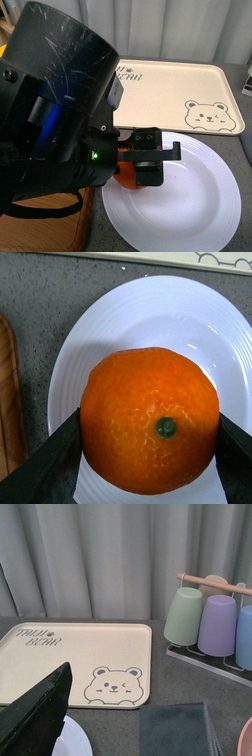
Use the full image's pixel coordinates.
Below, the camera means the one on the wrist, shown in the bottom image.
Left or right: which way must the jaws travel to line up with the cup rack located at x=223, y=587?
From what I can see, right.

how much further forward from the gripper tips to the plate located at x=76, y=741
I'd say 13.3 centimetres.

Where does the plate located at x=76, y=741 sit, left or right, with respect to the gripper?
Looks like left.

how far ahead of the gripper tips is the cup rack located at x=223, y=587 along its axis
Roughly 37.7 centimetres.

